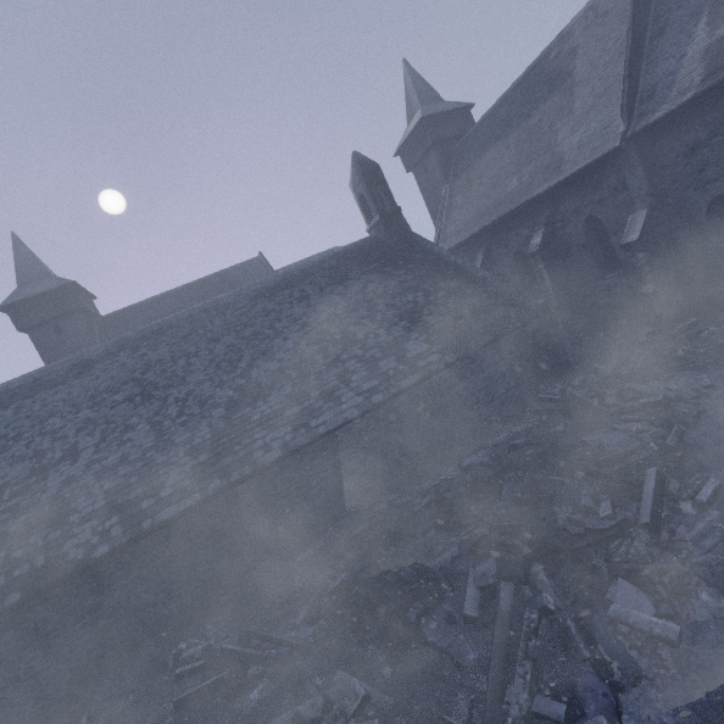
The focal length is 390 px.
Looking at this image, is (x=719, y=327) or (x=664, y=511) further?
(x=719, y=327)

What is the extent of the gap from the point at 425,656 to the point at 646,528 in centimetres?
424

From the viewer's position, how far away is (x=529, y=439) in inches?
404

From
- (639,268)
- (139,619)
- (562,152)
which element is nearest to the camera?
(139,619)

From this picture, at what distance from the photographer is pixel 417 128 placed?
1023 inches

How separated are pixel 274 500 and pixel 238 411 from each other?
316 centimetres

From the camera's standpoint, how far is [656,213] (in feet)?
45.3

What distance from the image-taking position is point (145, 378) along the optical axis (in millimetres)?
14430

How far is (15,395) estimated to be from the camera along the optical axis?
14.7 m

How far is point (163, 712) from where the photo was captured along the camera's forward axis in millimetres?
7669

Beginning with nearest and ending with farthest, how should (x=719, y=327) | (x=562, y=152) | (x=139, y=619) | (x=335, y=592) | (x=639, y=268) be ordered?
(x=335, y=592) → (x=139, y=619) → (x=719, y=327) → (x=639, y=268) → (x=562, y=152)

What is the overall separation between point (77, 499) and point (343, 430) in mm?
7818

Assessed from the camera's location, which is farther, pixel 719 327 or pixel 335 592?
pixel 719 327

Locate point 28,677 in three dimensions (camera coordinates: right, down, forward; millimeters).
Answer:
(-8155, 7714, 9504)

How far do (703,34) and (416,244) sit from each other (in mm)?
11265

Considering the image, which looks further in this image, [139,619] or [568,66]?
[568,66]

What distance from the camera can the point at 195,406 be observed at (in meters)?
13.1

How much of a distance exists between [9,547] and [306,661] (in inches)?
354

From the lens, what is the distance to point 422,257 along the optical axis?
18060mm

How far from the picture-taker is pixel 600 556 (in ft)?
21.3

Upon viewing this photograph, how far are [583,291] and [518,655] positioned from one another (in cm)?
1633

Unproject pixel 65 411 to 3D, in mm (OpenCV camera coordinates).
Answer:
(-10415, 1737, 13745)

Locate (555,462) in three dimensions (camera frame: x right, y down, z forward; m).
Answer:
(4.66, 2.43, 9.35)
